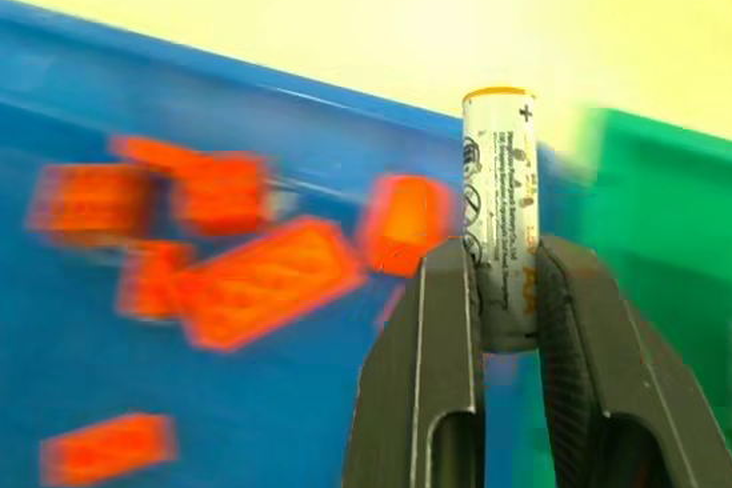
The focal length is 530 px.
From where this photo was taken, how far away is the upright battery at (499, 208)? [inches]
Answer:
Roughly 4 inches from the viewpoint.
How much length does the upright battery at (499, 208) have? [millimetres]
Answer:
47 millimetres or so.
